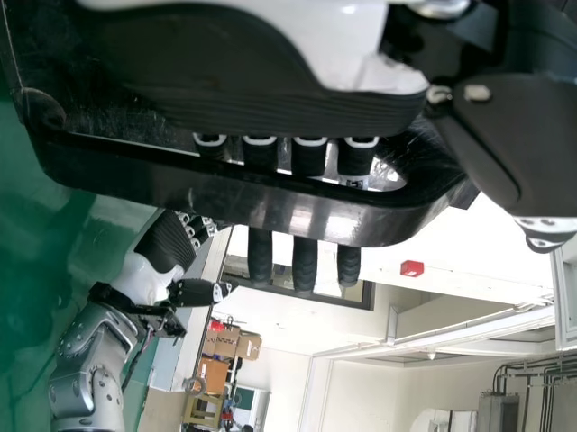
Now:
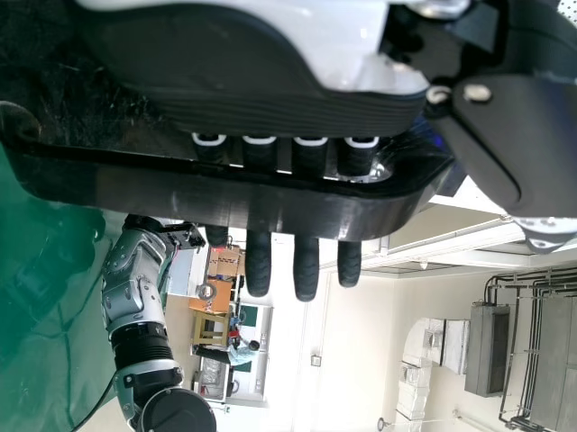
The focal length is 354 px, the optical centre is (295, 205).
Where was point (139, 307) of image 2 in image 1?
[89, 408]
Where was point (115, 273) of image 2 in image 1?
[68, 356]
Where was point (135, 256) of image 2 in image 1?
[94, 339]
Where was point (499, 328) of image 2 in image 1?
[508, 418]
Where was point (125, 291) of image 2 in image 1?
[74, 384]
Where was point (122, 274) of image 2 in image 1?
[75, 359]
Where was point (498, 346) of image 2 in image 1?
out of view
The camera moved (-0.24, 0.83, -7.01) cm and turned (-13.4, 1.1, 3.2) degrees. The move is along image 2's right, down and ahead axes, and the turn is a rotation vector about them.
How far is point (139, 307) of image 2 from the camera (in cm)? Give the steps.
Match in image 1: (89, 408)
Lens distortion: too large to triangulate
Depth ≈ 30.2 cm
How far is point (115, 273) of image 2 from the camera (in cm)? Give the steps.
Match in image 1: (68, 356)
Lens distortion: too large to triangulate
Depth ≈ 32.6 cm
